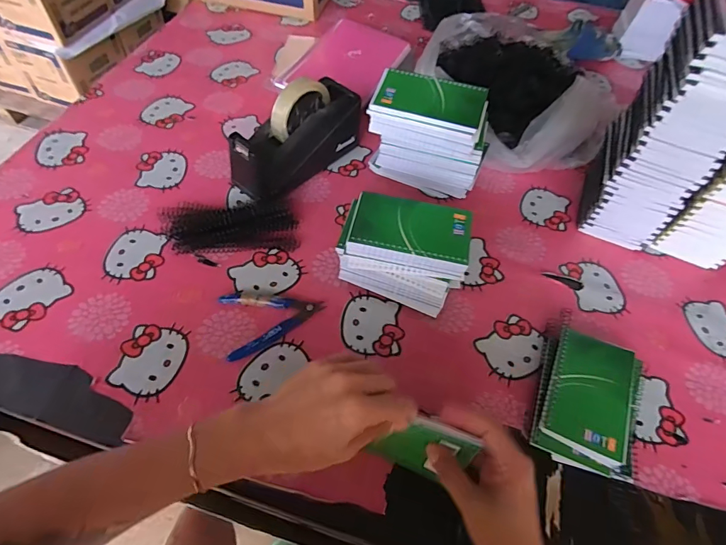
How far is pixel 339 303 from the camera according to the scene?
52.6 centimetres

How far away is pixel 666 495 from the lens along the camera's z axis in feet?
1.402

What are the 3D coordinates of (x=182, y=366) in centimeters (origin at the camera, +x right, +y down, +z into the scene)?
(-20.1, 10.4, 47.0)

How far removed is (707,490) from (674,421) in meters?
0.069

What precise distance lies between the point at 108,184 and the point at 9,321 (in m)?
0.230

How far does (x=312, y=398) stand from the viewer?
0.322m

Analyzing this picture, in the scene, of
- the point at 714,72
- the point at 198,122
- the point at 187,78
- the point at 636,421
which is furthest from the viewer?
the point at 187,78

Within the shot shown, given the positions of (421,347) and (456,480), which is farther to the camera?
(421,347)

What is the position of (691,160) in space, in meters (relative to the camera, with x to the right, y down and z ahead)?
(0.377, -0.128, 0.486)

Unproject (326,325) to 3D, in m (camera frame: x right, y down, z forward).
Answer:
(-0.043, 0.064, 0.506)

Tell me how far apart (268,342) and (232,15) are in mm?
823

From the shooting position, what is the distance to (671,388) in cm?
49.0

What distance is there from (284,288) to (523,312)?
0.304m

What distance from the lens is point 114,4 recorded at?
75.16 inches

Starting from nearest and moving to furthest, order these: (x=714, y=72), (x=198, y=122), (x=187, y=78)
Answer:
(x=714, y=72) → (x=198, y=122) → (x=187, y=78)

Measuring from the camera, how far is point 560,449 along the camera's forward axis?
433mm

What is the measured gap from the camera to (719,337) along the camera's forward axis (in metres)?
0.533

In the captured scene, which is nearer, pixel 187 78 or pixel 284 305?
pixel 284 305

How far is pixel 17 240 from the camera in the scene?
1.806 ft

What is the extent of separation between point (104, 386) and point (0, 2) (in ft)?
6.757

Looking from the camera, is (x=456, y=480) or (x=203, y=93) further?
(x=203, y=93)

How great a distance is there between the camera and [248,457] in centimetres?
31.4

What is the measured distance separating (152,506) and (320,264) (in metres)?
0.325
